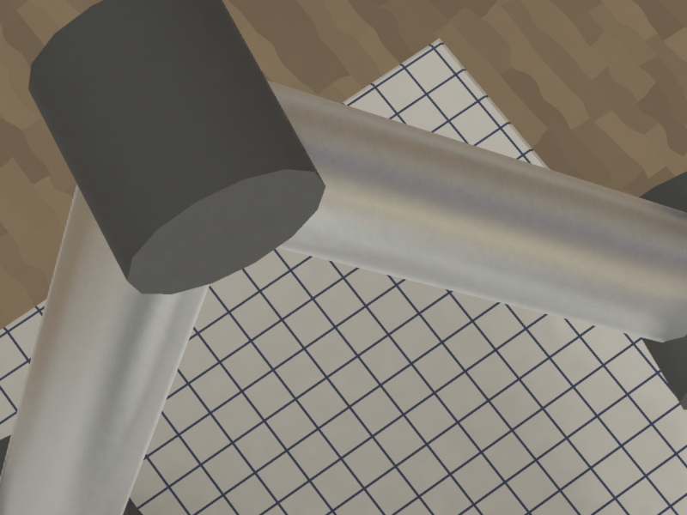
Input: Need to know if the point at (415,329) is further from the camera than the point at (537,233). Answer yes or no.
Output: yes
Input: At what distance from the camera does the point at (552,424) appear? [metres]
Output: 1.09 meters
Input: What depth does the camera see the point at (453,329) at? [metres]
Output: 1.11 meters
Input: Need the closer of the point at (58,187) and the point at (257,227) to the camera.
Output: the point at (257,227)
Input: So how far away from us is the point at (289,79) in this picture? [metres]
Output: 1.90 meters
